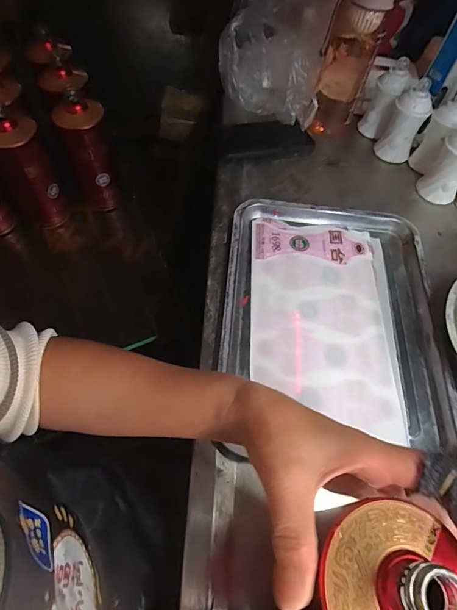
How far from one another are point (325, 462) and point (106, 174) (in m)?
0.611

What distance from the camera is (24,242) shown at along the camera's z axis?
28.66 inches

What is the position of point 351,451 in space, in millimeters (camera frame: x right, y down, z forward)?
(71, 84, 220)

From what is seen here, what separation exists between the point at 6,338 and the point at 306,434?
0.239 meters

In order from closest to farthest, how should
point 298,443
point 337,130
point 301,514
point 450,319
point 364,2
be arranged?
point 301,514 → point 298,443 → point 450,319 → point 364,2 → point 337,130

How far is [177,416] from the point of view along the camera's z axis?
0.277 m

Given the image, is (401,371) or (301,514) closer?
(301,514)

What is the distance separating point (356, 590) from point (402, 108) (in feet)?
2.068

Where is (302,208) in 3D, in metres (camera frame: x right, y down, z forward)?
(0.105, -0.137, 0.546)

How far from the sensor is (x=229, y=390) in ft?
0.863

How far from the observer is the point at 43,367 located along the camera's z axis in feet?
1.035

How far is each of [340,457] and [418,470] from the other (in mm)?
40

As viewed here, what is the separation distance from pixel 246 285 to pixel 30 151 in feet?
1.301

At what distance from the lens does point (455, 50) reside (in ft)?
2.189

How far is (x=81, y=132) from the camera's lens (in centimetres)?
60.9

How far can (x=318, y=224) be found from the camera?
542 millimetres

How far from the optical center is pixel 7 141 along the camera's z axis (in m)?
0.572

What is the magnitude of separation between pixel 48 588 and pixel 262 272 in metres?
0.373

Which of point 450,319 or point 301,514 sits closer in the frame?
point 301,514

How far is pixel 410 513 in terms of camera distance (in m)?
0.205

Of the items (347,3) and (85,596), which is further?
(347,3)

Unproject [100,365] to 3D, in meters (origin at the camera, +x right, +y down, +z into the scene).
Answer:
(-0.102, 0.048, 0.307)

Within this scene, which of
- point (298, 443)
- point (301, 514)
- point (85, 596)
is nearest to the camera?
point (301, 514)
